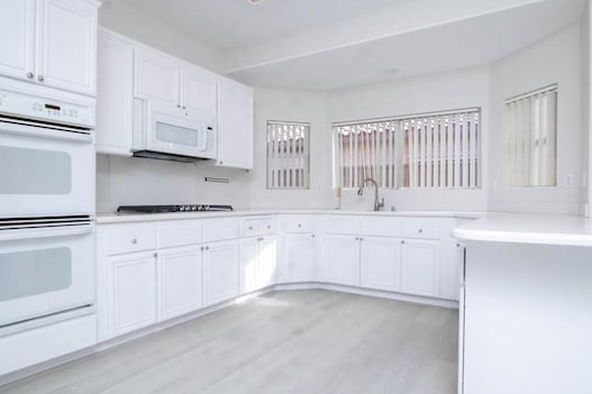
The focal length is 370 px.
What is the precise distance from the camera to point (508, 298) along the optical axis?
4.95 feet

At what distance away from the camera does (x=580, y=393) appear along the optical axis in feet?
4.61

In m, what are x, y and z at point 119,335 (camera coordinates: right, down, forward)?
(-1.16, 0.91, 2.41)

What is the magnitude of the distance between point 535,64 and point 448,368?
8.77ft

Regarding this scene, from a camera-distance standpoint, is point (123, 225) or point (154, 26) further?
point (154, 26)

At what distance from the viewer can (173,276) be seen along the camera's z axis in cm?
275

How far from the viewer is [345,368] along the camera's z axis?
212 cm

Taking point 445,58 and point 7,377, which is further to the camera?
point 445,58

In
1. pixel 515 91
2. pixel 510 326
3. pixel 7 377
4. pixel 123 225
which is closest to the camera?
pixel 510 326

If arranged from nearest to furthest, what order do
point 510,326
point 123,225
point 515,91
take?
1. point 510,326
2. point 123,225
3. point 515,91

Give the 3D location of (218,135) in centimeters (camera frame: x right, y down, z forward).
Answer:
(-76, -60, 361)

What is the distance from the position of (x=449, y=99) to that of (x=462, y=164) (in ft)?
2.35

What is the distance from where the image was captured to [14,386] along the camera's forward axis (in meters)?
1.91

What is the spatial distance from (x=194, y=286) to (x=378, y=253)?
70.7 inches

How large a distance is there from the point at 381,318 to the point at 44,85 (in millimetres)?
2836

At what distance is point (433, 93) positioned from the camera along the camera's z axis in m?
4.06

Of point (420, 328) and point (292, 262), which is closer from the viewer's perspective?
point (420, 328)

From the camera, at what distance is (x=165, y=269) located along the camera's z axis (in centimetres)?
269

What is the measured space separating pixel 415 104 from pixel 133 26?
2.97m

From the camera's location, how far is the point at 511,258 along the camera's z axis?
4.96 feet

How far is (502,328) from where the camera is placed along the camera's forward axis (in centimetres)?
151

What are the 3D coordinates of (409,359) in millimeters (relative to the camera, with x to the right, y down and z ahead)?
(696, 999, 2245)

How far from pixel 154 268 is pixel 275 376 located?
46.3 inches
